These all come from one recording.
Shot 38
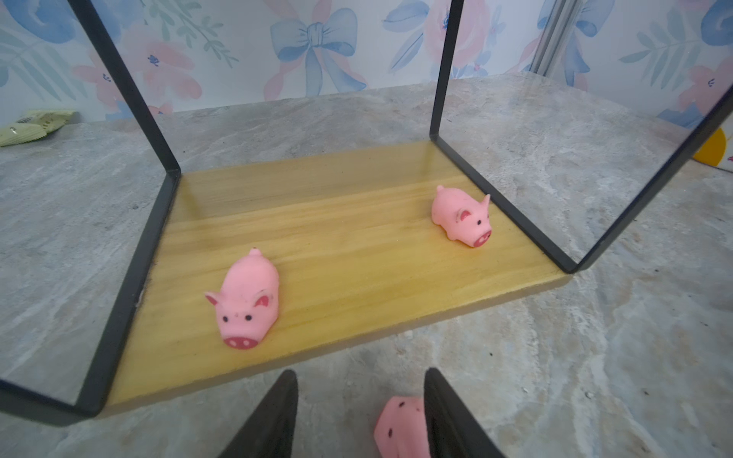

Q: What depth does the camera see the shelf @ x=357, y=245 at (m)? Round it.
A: 0.19 metres
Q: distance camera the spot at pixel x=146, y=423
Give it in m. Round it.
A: 0.13 metres
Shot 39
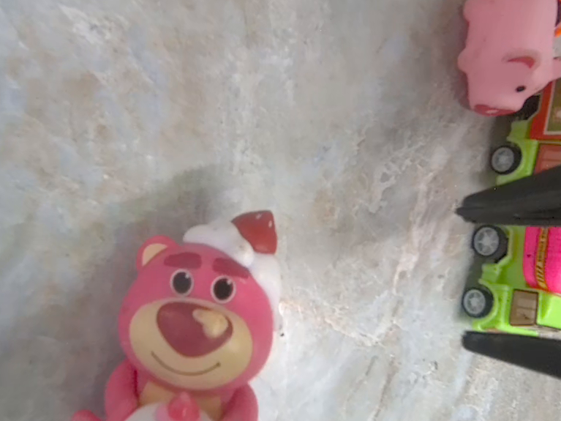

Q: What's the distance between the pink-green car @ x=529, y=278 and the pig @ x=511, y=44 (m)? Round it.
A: 0.08 metres
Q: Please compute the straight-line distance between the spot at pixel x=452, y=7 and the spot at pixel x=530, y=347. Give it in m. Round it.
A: 0.12 metres
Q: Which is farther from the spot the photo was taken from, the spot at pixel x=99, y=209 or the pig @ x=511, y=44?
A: the pig @ x=511, y=44
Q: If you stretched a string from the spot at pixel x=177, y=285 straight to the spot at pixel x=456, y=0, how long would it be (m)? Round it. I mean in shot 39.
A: 0.15 metres
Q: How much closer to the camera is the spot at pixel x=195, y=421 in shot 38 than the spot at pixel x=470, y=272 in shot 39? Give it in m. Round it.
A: 0.09 metres
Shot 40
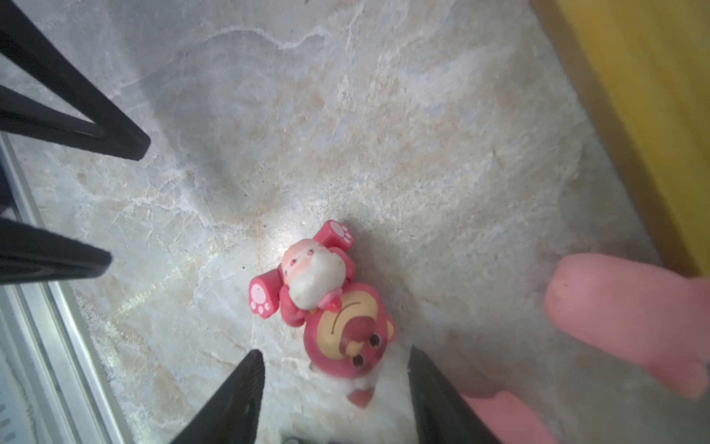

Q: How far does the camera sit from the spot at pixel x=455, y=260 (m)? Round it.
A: 0.11 metres
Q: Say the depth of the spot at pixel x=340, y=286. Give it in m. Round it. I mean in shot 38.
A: 0.17 metres
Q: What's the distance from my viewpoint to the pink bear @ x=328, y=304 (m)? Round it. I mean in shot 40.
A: 0.09 metres
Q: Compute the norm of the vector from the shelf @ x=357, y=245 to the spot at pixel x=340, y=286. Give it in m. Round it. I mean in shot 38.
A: 0.04 metres
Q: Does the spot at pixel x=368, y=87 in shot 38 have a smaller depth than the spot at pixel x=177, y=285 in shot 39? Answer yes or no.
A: no
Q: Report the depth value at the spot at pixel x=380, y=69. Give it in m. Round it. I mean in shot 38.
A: 0.49 metres
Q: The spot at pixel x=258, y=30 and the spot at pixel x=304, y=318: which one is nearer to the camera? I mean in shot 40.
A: the spot at pixel x=304, y=318
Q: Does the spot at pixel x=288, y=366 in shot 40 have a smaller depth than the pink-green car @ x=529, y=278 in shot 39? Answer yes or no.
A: yes
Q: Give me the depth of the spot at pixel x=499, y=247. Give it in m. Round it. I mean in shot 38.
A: 0.19 metres
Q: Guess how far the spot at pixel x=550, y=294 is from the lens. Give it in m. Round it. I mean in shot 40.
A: 0.09 metres
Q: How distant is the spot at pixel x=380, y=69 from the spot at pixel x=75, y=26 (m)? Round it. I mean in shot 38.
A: 0.43 metres
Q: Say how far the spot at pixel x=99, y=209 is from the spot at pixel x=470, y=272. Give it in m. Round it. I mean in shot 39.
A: 0.16 metres
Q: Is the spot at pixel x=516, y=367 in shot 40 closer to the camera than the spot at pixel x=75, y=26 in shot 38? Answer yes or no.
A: yes
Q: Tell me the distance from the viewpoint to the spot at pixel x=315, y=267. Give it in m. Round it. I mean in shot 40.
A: 0.08 metres
